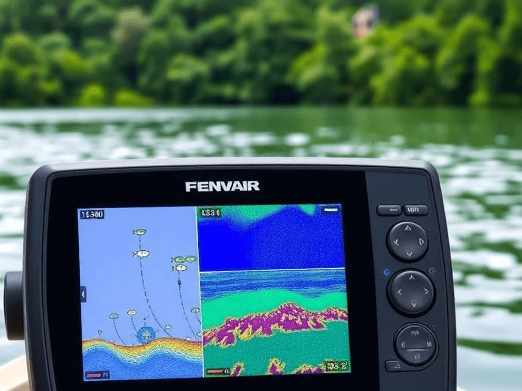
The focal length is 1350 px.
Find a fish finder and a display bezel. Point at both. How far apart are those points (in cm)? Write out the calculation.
Fish finder: at (233, 334), depth ≈ 61.9 cm
Display bezel: at (205, 389), depth ≈ 61.0 cm
Gap across the image ≈ 2.8 cm
Depth gap = 61.9 − 61.0 = 0.9 cm
Total distance = √(gap across the image² + depth gap²) = √(2.8² + 0.9²) = 2.9 cm
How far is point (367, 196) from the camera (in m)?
0.628
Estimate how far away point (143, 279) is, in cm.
61.6
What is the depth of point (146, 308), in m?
0.617
